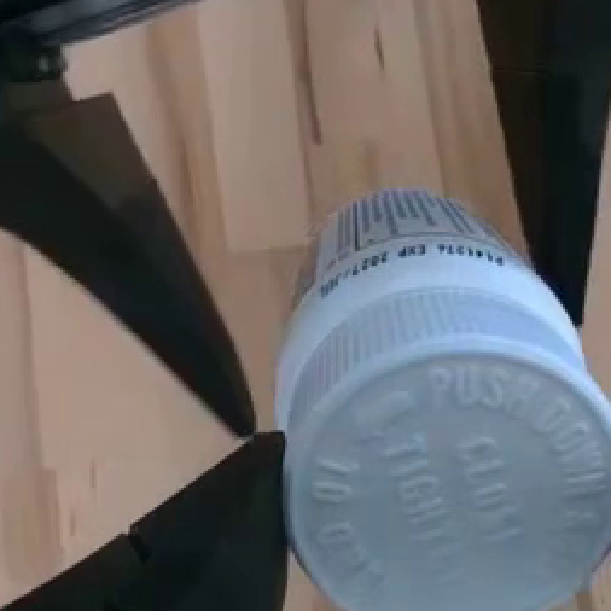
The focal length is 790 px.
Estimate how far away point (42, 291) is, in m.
0.36
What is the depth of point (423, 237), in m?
0.12
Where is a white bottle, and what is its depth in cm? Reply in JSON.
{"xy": [447, 481], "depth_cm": 9.3}
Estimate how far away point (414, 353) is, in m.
0.09
